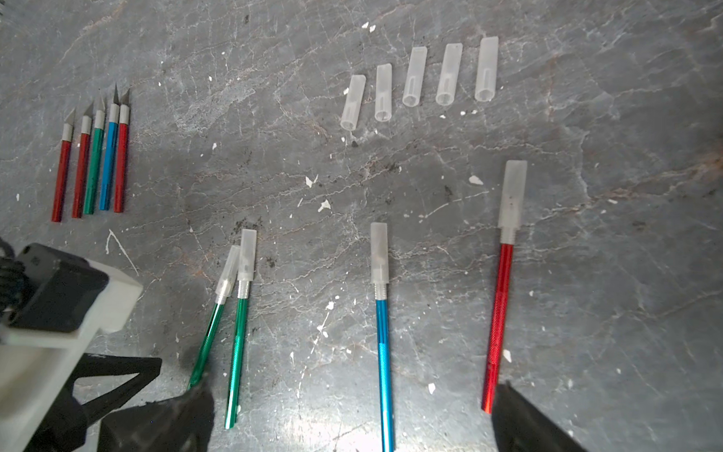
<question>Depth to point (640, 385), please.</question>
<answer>15.1 centimeters.</answer>
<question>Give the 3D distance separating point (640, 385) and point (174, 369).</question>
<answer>33.2 centimeters.</answer>
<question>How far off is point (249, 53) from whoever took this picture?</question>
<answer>27.3 centimeters.</answer>
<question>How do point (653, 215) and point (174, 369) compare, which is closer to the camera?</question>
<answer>Point (653, 215).</answer>
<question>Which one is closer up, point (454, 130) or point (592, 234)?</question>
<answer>Point (592, 234).</answer>
